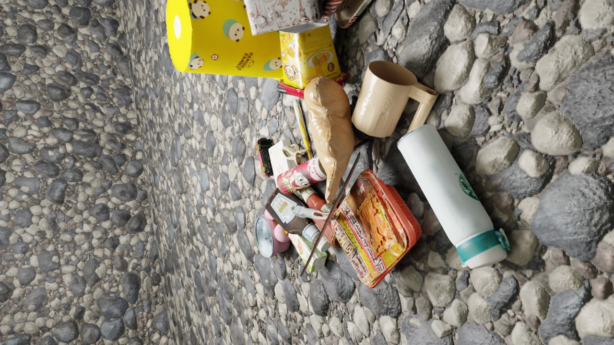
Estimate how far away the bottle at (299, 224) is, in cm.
103.4
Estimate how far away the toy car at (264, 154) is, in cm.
118.0
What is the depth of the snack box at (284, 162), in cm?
112.8
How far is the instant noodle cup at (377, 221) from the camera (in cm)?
80.0
